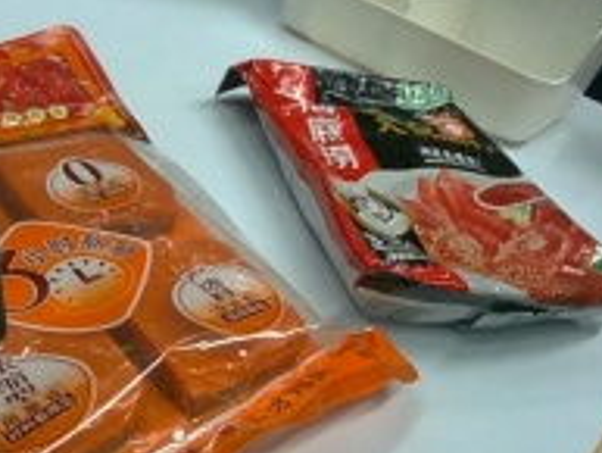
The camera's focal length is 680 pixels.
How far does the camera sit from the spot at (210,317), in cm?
That's 20.7 cm.
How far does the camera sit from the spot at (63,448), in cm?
That's 16.8 cm.
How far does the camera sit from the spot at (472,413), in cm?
That's 25.1 cm.
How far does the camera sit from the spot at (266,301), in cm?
That's 21.8 cm.
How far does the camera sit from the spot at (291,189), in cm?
That's 32.3 cm.
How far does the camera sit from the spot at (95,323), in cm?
That's 19.7 cm.
